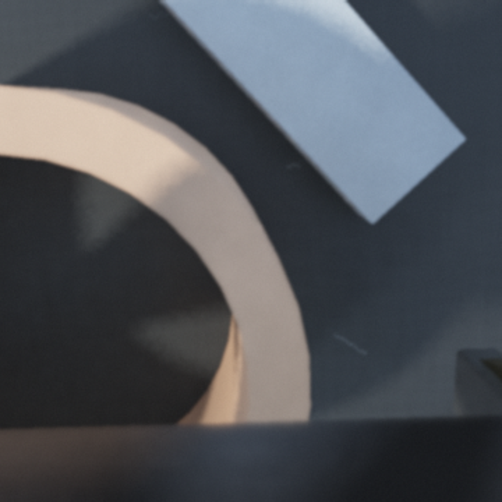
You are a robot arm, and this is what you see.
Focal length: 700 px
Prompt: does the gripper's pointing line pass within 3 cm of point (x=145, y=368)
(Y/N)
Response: Y

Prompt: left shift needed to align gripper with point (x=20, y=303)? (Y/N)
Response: Y

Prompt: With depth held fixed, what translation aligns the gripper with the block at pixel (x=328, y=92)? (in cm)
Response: right 2.4; up 5.6

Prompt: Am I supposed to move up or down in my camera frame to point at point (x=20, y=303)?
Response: up

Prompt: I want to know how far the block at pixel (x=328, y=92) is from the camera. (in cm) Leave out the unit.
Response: 13.3

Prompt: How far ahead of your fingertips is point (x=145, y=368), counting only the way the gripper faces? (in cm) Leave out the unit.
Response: 2.2

